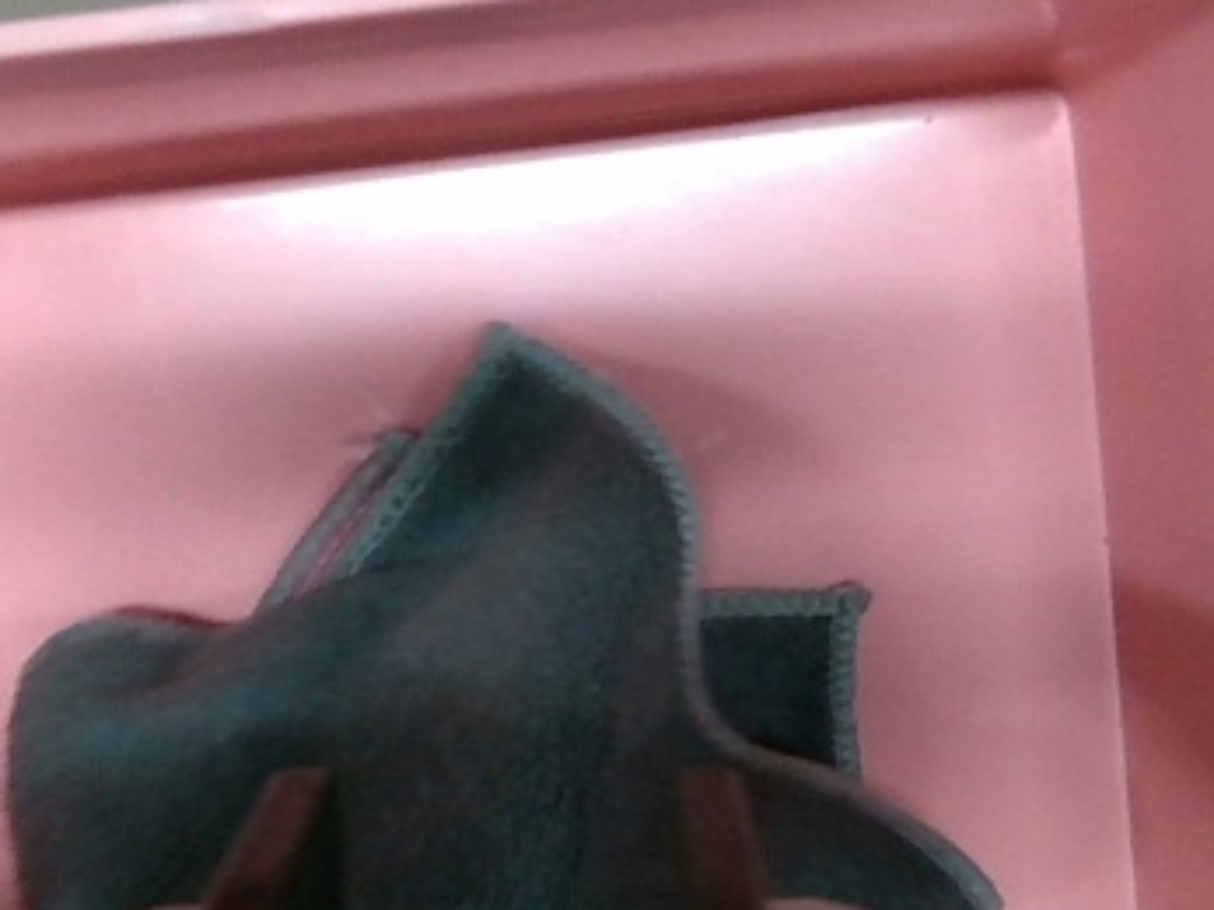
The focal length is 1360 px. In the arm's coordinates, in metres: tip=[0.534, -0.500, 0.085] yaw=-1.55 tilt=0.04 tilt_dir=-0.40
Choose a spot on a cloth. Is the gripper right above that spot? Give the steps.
Cloth: at (484, 652)
Spot straight below the gripper: (516, 727)
Error right in the image ≈ -0.006 m
Error up in the image ≈ 0.007 m
Image right, in the arm's axes = (cos(yaw), sin(yaw)) = (cos(-1.55), sin(-1.55)) = (0.021, -1.000)
Image up, in the arm's axes = (-sin(yaw), cos(yaw)) = (1.000, 0.021)
Move = error right × image right + error up × image up = -0.006 × (0.021, -1.000) + 0.007 × (1.000, 0.021) = (0.007, 0.006) m
New position = tip + move = (0.534, -0.500) + (0.007, 0.006) = (0.541, -0.494) m
Distance to move = √(0.007² + 0.006²) = 0.009 m
Lined up (within 0.02 m)? 0.009 < 0.02, so yes
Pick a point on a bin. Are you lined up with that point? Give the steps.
Bin: at (1044, 257)
Spot straight below the gripper: (516, 727)
Error right in the image ≈ 0.095 m
Error up in the image ≈ 0.067 m
Image right, in the arm's axes = (cos(yaw), sin(yaw)) = (cos(-1.55), sin(-1.55)) = (0.021, -1.000)
Image up, in the arm's axes = (-sin(yaw), cos(yaw)) = (1.000, 0.021)
Move = error right × image right + error up × image up = 0.095 × (0.021, -1.000) + 0.067 × (1.000, 0.021) = (0.069, -0.094) m
New position = tip + move = (0.534, -0.500) + (0.069, -0.094) = (0.603, -0.594) m
Distance to move = √(0.069² + (-0.094)²) = 0.117 m
Lined up (within 0.02 m)? 0.117 ≥ 0.02, so no
